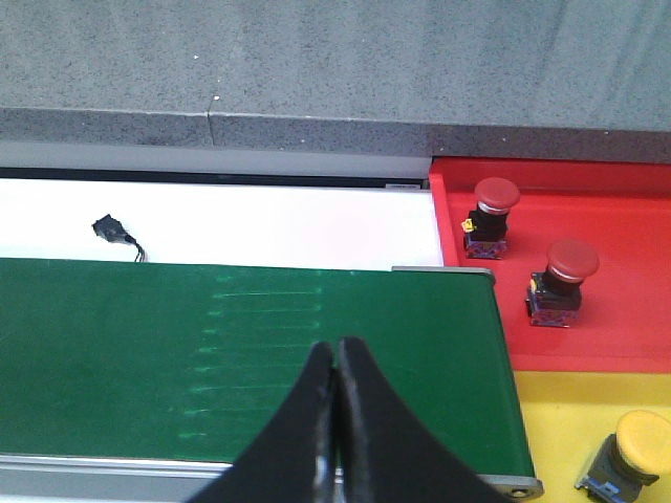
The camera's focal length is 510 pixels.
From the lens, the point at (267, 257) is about 49.4 centimetres away.
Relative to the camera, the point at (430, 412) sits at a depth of 31.9 centimetres.
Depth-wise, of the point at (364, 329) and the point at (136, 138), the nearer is the point at (364, 329).
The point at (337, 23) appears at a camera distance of 63.0 centimetres.
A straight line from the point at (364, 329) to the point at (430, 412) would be 7.1 centimetres long.
